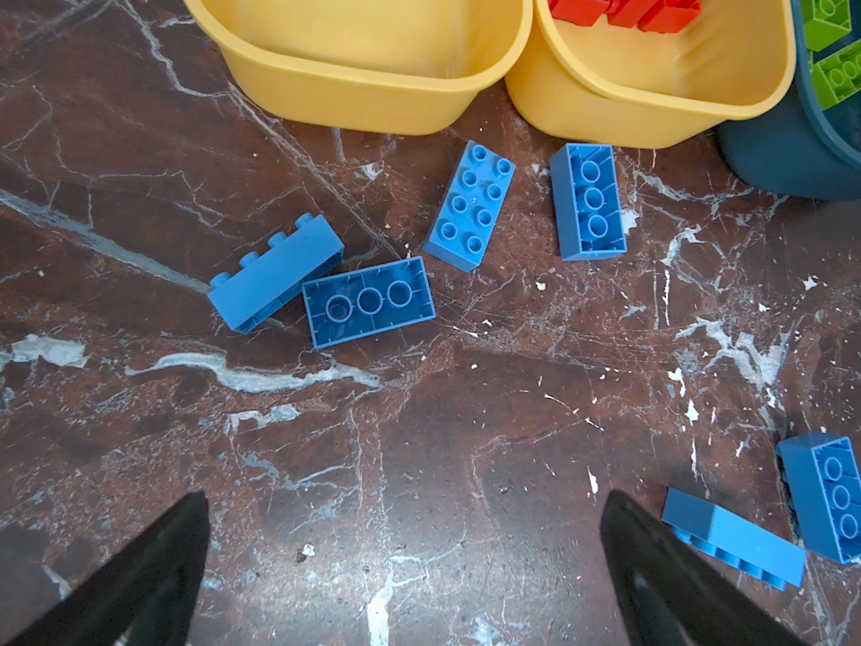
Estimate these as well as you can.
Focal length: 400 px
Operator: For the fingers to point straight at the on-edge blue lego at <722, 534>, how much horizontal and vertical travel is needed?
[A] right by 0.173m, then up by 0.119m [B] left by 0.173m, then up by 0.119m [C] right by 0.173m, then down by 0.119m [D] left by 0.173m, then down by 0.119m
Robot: C
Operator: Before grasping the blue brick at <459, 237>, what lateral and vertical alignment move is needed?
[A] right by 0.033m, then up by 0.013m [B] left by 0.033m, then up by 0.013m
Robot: A
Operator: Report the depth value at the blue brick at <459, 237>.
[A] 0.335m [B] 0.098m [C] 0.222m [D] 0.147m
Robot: C
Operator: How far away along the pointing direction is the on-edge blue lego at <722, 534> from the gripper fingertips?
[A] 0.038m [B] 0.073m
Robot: B
